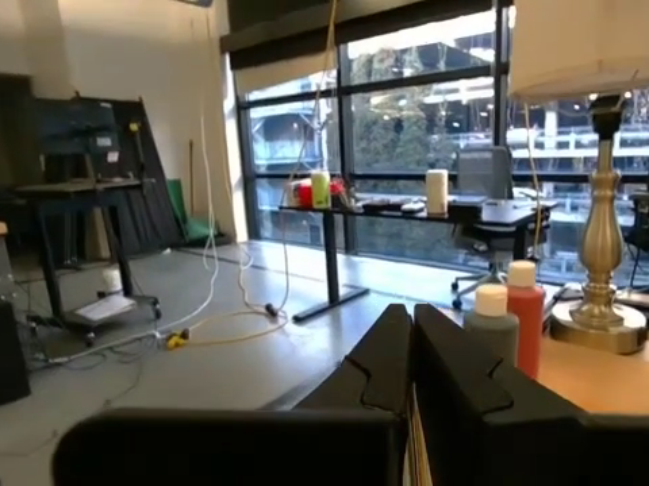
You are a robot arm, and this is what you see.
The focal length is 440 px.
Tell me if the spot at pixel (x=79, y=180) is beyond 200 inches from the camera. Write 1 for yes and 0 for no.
0
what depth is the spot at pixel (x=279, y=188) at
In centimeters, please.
About 501.3 centimeters.
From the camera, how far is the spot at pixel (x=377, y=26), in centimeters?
Its depth is about 383.7 centimeters.
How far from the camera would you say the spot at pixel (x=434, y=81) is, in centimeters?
Looks like 366.4 centimeters.
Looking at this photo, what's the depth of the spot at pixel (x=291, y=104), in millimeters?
Depth: 4730 millimeters.
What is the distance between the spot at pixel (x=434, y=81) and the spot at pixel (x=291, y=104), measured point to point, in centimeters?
I'd say 167.2 centimeters.
